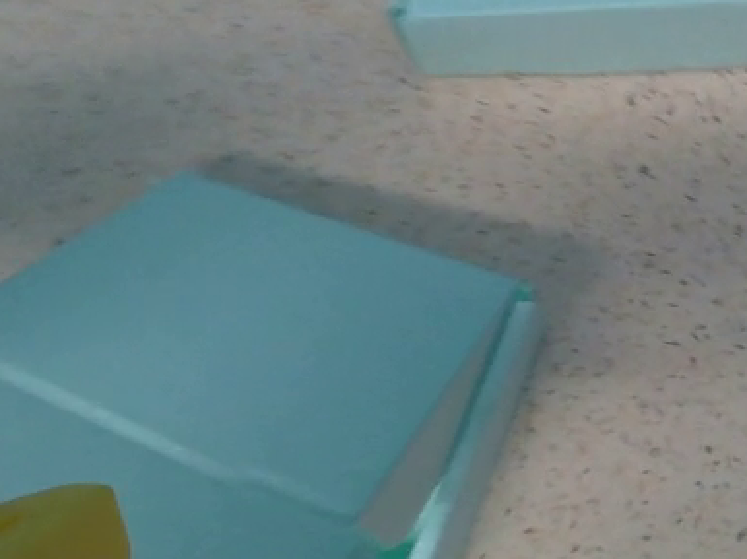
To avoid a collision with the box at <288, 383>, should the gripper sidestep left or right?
right
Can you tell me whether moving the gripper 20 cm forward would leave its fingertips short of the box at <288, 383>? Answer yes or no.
No
